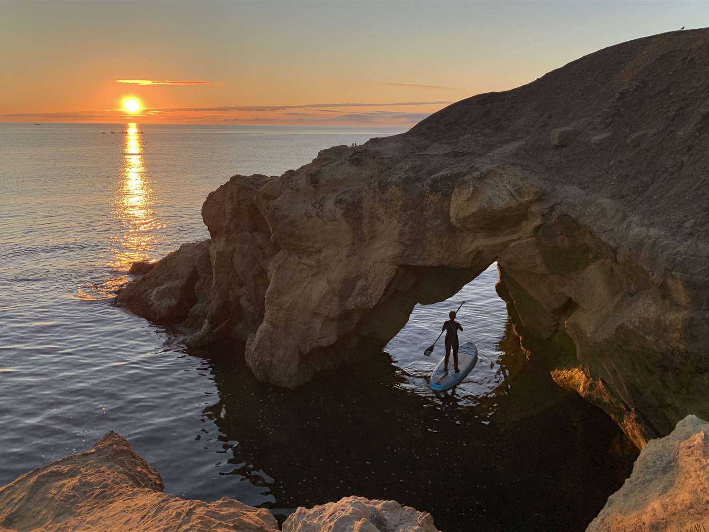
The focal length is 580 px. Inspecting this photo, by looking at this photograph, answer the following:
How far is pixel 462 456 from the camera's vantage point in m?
16.1

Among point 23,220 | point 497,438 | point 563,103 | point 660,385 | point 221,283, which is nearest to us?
point 660,385

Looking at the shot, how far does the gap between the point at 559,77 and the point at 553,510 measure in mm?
15555

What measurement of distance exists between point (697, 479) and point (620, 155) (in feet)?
37.9

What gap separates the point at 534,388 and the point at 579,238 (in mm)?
7065

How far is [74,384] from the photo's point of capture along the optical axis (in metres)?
21.3

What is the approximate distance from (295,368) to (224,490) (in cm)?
613

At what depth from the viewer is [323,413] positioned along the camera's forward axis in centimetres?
1874

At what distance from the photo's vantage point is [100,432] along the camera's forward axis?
59.5 ft

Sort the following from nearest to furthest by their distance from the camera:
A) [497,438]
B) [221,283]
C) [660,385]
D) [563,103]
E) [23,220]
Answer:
[660,385]
[497,438]
[563,103]
[221,283]
[23,220]

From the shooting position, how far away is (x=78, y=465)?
1274cm

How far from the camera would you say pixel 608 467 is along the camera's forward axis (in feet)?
50.4

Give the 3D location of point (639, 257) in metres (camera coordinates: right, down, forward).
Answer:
(6.33, -0.18, 12.77)

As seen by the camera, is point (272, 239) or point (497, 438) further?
point (272, 239)

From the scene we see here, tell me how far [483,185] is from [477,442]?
24.5 feet

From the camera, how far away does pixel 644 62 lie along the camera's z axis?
18.6 meters

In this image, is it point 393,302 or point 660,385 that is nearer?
point 660,385

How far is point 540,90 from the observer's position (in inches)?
862

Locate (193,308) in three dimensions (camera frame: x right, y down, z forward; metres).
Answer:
(-7.70, 2.03, 27.67)

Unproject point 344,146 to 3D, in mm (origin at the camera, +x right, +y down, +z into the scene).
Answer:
(-390, -4864, 23550)

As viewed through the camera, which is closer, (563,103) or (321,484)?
(321,484)

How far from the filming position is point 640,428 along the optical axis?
1489 cm

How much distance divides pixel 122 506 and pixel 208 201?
1764cm
